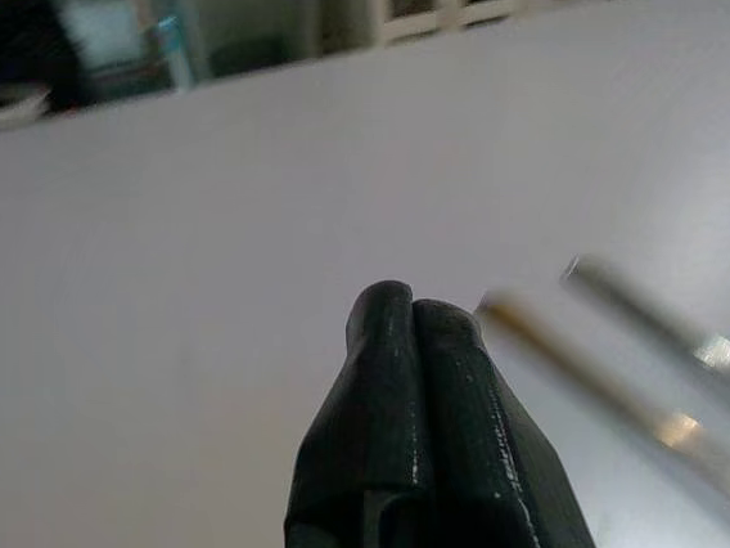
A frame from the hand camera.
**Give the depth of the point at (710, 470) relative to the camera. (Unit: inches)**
I'd say 6.0 in.

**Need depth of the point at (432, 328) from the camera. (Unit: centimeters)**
Its depth is about 8.2 cm.

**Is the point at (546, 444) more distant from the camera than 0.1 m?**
no

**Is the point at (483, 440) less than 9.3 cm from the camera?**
yes

